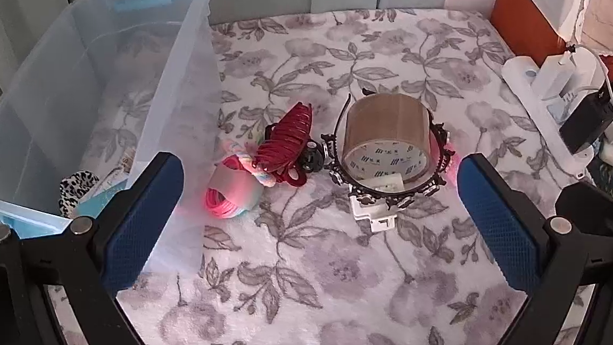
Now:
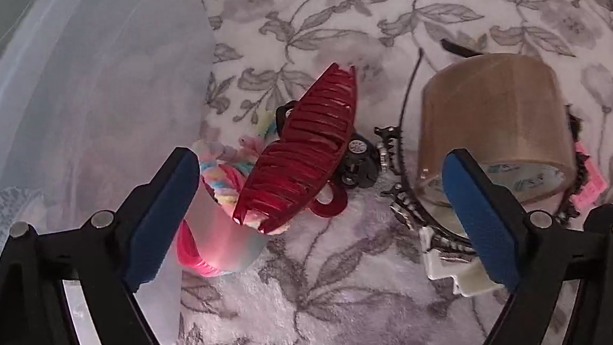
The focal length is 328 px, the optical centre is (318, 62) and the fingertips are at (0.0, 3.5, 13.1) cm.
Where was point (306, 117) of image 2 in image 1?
[282, 128]
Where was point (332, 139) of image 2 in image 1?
[297, 139]
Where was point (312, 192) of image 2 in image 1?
[285, 168]
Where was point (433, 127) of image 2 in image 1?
[349, 129]
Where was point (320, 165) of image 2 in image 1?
[290, 152]
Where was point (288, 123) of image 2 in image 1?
[272, 132]
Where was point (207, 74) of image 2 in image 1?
[217, 109]
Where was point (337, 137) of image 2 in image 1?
[300, 138]
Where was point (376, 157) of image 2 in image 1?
[322, 151]
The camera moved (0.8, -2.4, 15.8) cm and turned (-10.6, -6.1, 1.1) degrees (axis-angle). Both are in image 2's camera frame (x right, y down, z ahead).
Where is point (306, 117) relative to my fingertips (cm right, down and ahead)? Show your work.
Match in image 1: (282, 128)
Lens distortion: small
Corrected for the turn = (282, 128) rotated by (10.6, 6.1, -1.1) degrees = (318, 67)
Shift in y = 67 - 117 = -50 px
Pixels from centre = 67 - 62 = 5 px
Depth = (focal length · move down - pixels from centre · move ahead) / shift = (328 · (-2.4) - 5 · 15.8) / (-50) = (-787.2 - 79) / (-50) = -866.2 / (-50) = 17.3 cm
Right of the camera = (x - centre x) · depth / focal length = (306 - 318) · 17.3 / 328 = -0.6 cm
Down from the camera = (y - centre y) · depth / focal length = (117 - 62) · 17.3 / 328 = 2.9 cm
From the fingertips = (right, down, depth) - fingertips = (-0.6, 2.9, 17.3) - (0.0, 3.5, 13.1) = (-0.6, -0.6, 4.2) cm
Between the fingers? no
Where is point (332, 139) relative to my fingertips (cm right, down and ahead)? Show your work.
Match in image 1: (297, 139)
Lens distortion: small
Corrected for the turn = (297, 139) rotated by (10.6, 6.1, -1.1) degrees = (333, 77)
Shift in y = 77 - 139 = -62 px
Pixels from centre = 77 - 62 = 15 px
Depth = (focal length · move down - pixels from centre · move ahead) / shift = (328 · (-2.4) - 15 · 15.8) / (-62) = (-787.2 - 237) / (-62) = -1024.2 / (-62) = 16.5 cm
Right of the camera = (x - centre x) · depth / focal length = (332 - 318) · 16.5 / 328 = 0.7 cm
Down from the camera = (y - centre y) · depth / focal length = (139 - 62) · 16.5 / 328 = 3.9 cm
From the fingertips = (right, down, depth) - fingertips = (0.7, 3.9, 16.5) - (0.0, 3.5, 13.1) = (0.7, 0.4, 3.4) cm
Between the fingers? no
